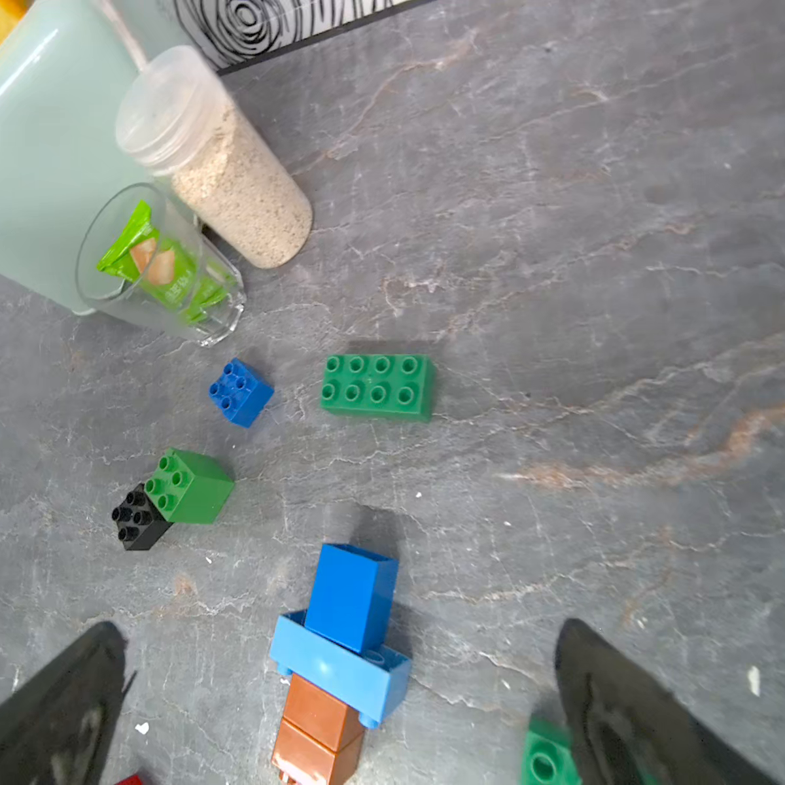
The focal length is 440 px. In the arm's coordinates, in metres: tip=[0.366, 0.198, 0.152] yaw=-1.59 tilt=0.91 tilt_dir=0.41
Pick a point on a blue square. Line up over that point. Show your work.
Blue square: pixel (355, 581)
Spot straight below the gripper: (483, 596)
Error right in the image ≈ -0.054 m
Error up in the image ≈ 0.006 m
Image right, in the arm's axes = (cos(yaw), sin(yaw)) = (cos(-1.59), sin(-1.59)) = (-0.019, -1.000)
Image up, in the arm's axes = (-sin(yaw), cos(yaw)) = (1.000, -0.019)
Move = error right * image right + error up * image up = -0.054 * (-0.019, -1.000) + 0.006 * (1.000, -0.019) = (0.007, 0.054) m
New position = tip + move = (0.366, 0.198) + (0.007, 0.054) = (0.373, 0.252) m
Distance to move = sqrt(0.007^2 + 0.054^2) = 0.054 m
Lined up before the move (within 0.02 m)? 0.054 >= 0.02, so no
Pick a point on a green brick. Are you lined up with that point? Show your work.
Green brick: pixel (373, 385)
Spot straight below the gripper: (483, 596)
Error right in the image ≈ -0.047 m
Error up in the image ≈ 0.103 m
Image right, in the arm's axes = (cos(yaw), sin(yaw)) = (cos(-1.59), sin(-1.59)) = (-0.019, -1.000)
Image up, in the arm's axes = (-sin(yaw), cos(yaw)) = (1.000, -0.019)
Move = error right * image right + error up * image up = -0.047 * (-0.019, -1.000) + 0.103 * (1.000, -0.019) = (0.104, 0.045) m
New position = tip + move = (0.366, 0.198) + (0.104, 0.045) = (0.470, 0.243) m
Distance to move = sqrt(0.104^2 + 0.045^2) = 0.113 m
Lined up (within 0.02 m)? 0.113 >= 0.02, so no
